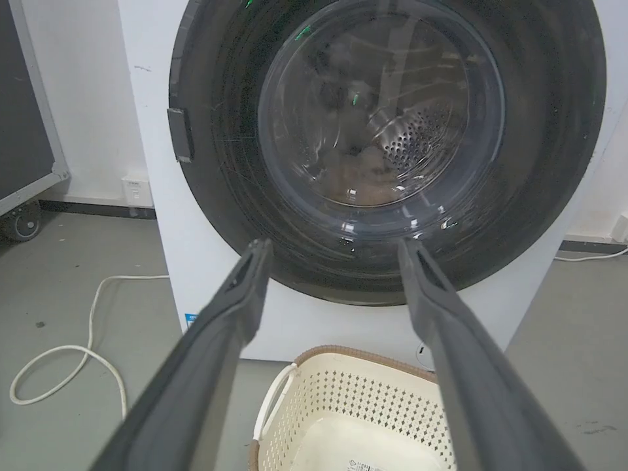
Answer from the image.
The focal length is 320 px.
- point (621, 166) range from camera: 89.7 cm.
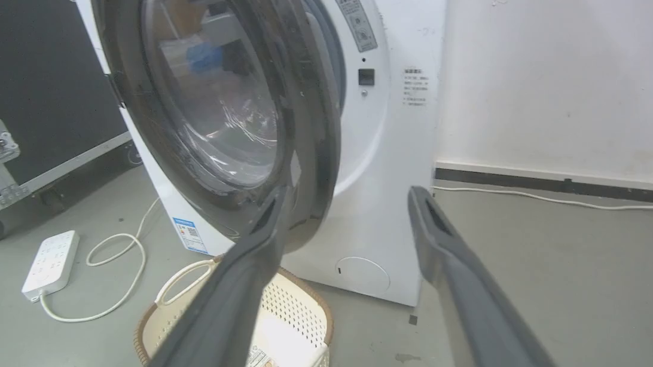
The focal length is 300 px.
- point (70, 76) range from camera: 102.6 cm.
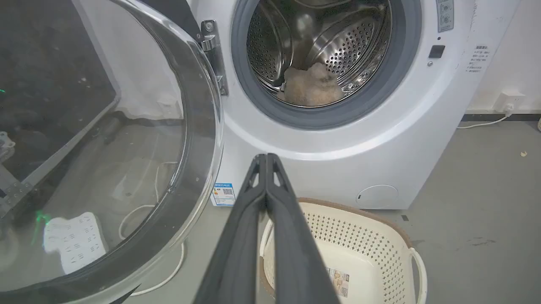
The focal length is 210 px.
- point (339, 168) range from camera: 53.1 cm.
